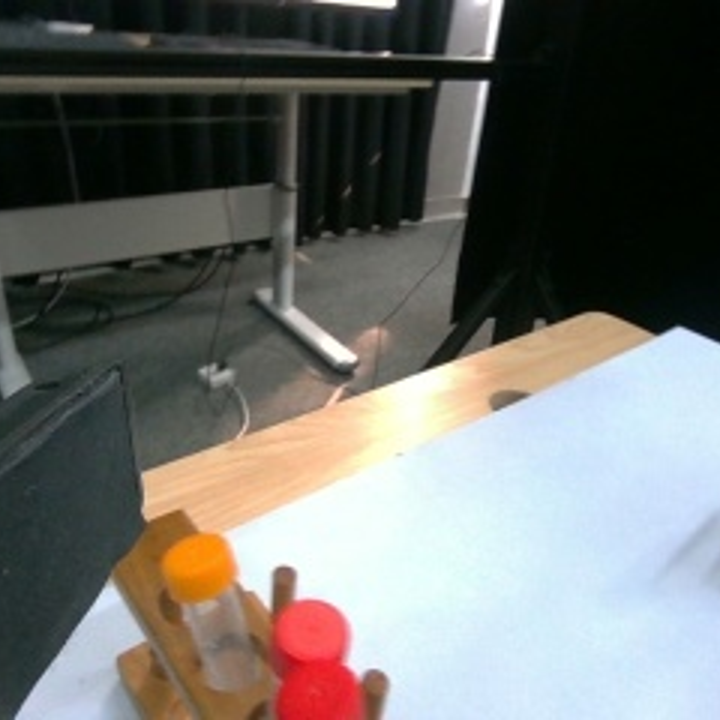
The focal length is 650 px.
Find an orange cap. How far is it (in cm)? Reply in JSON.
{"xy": [199, 565], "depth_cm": 19.3}
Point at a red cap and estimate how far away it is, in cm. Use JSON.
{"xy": [310, 631], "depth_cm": 17.3}
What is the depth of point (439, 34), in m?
2.41
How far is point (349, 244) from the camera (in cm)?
255.9
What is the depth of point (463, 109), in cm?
274.7
